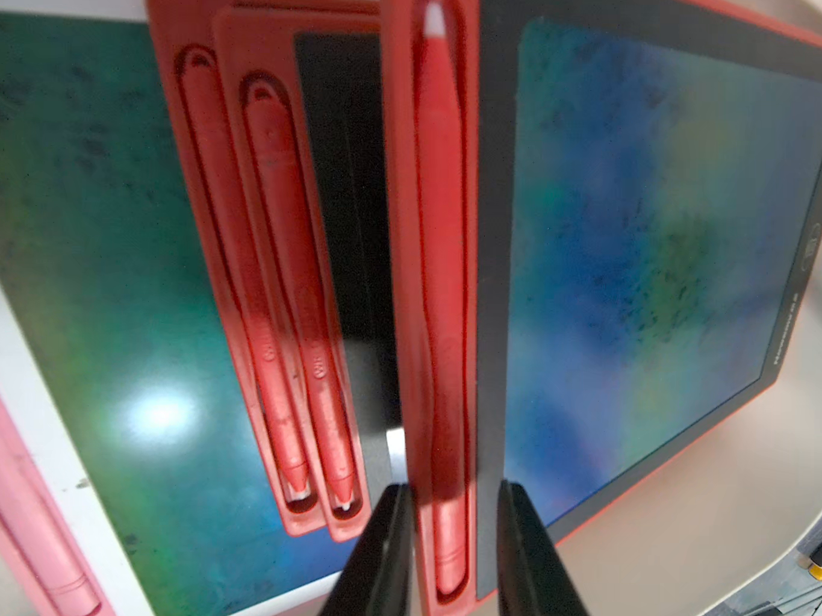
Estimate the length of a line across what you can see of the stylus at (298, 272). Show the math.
Actual size ≈ 12.3 cm
Opposite edges: (259, 79), (347, 509)
Size in the image = √((347 - 259)² + (509 - 79)²) = 439 px
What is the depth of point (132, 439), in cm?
10.9
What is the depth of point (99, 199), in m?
0.09
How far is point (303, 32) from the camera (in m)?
0.09
